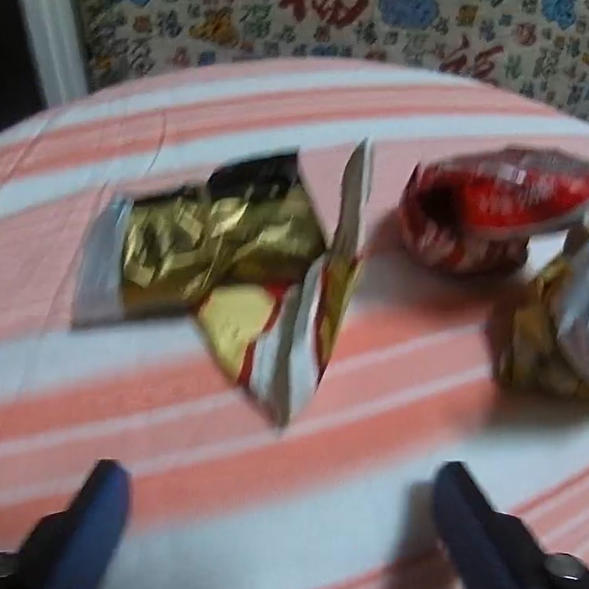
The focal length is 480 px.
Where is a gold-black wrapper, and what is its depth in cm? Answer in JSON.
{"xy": [193, 240], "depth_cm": 14.1}
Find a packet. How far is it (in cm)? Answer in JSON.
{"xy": [471, 212], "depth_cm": 12.5}
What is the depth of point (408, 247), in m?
0.178
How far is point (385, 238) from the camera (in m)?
0.181
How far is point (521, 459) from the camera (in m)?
0.123
